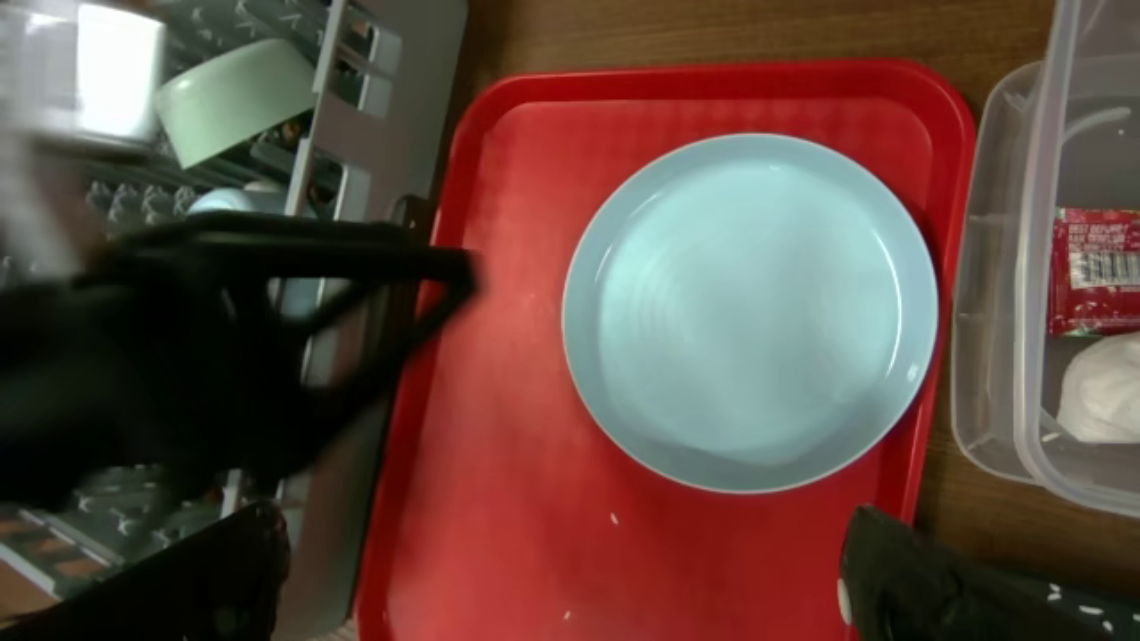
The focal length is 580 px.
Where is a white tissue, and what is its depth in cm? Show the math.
Location: (1098, 417)
Edges: (1098, 342), (1098, 442)
Size in pixels = 442 - 342 = 100 px
Actual size ≈ 3.8 cm
Distance = focal length × actual size / size in pixels = 580 × 3.8 / 100 = 22.0 cm
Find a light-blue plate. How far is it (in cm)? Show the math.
Location: (750, 303)
Edges: (563, 314), (936, 314)
Size in pixels = 936 - 563 = 373 px
Actual size ≈ 18.5 cm
Distance = focal length × actual size / size in pixels = 580 × 18.5 / 373 = 28.8 cm
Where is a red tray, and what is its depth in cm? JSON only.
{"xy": [540, 542], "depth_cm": 34.1}
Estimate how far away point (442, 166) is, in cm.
41.5
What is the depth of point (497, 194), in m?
0.388
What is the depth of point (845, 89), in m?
0.300
